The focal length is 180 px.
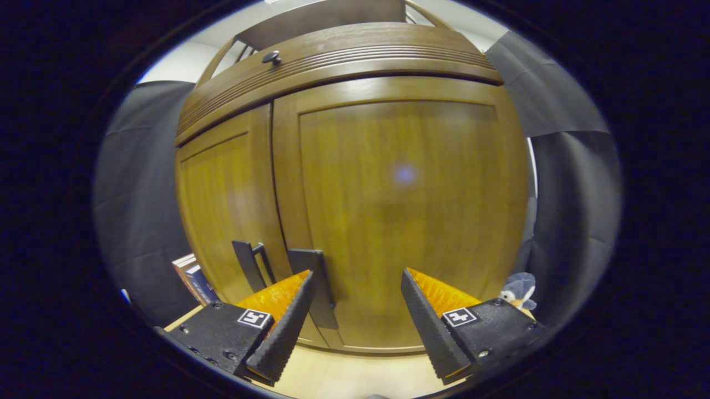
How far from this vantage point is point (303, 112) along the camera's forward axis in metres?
0.159

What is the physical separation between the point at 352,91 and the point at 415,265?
219 mm

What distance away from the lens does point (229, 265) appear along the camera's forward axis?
231mm

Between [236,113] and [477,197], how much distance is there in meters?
0.318

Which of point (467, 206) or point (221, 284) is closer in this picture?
point (467, 206)

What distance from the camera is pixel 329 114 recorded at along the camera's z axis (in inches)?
6.11

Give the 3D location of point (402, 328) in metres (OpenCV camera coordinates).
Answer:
(0.073, 0.223, 0.207)

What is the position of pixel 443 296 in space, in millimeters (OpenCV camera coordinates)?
(57, 69, 92)

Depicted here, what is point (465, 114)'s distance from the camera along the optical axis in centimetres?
12.9

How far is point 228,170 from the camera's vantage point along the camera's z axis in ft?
0.620

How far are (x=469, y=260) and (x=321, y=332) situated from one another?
29.3cm

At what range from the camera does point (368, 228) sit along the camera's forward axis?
174 millimetres

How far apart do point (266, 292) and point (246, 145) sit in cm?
18.8

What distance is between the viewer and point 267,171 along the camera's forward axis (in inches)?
7.07

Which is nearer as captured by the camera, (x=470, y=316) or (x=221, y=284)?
(x=470, y=316)

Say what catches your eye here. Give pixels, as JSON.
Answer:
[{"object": "penguin toy", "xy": [517, 290]}]

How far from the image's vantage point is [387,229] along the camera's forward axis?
0.558 ft

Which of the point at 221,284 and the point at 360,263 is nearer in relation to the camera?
the point at 360,263
